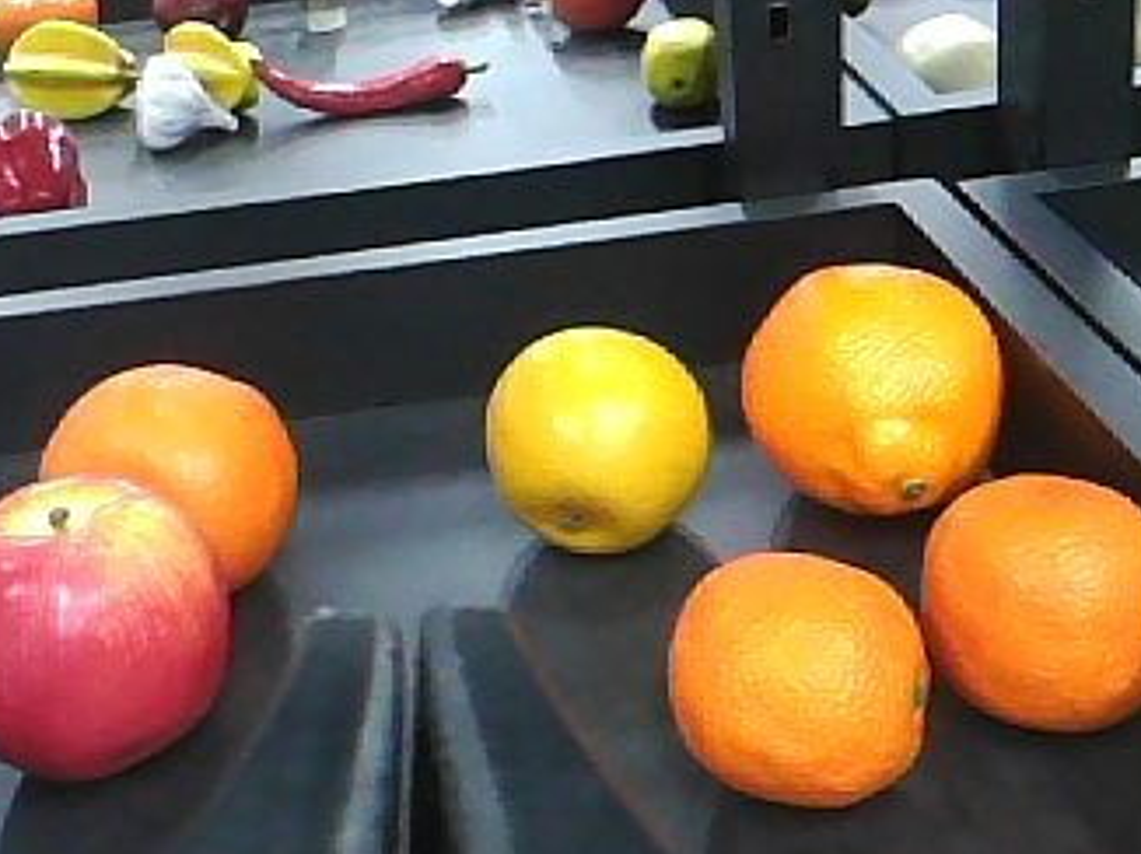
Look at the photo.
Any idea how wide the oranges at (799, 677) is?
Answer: 7.2 cm.
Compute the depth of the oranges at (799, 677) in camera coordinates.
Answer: 48.0 cm.
